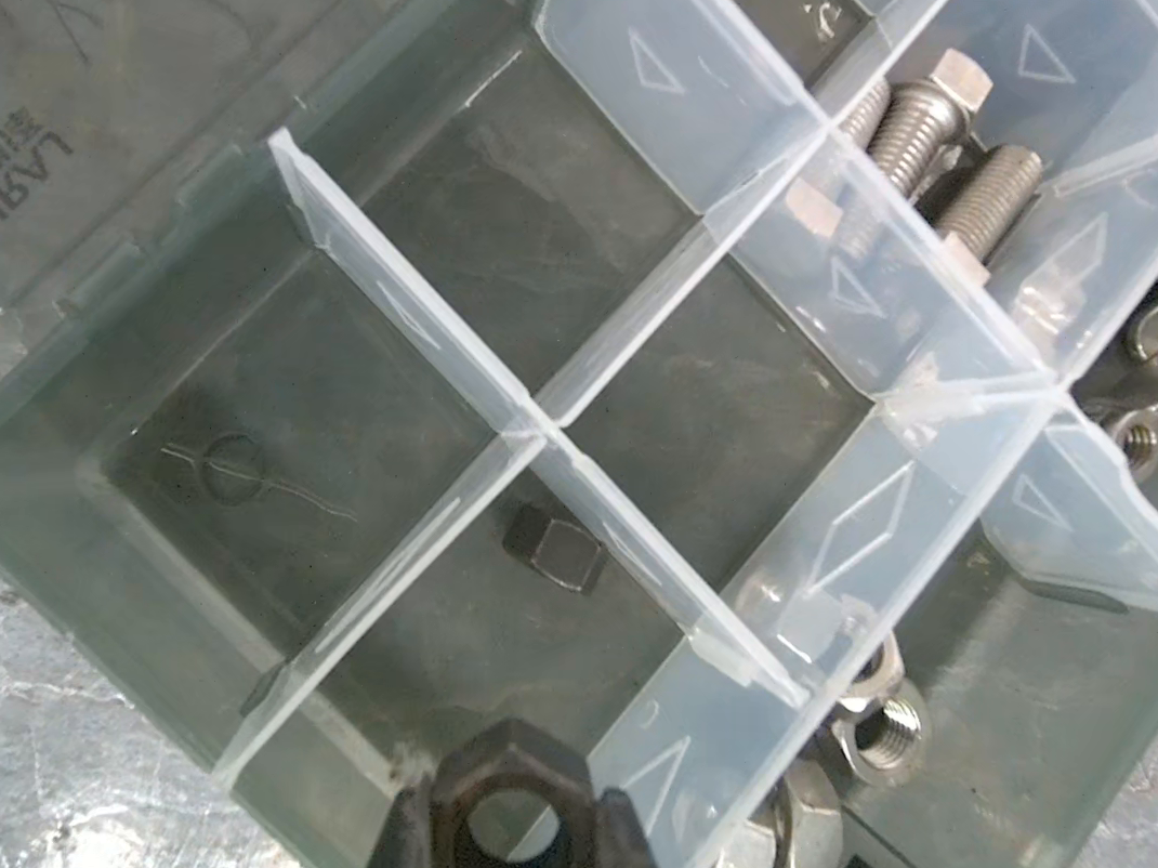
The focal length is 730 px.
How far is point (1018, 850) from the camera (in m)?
0.15
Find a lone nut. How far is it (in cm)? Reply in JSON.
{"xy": [555, 552], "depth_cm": 15.5}
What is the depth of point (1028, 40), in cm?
16.7
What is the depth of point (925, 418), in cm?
16.1
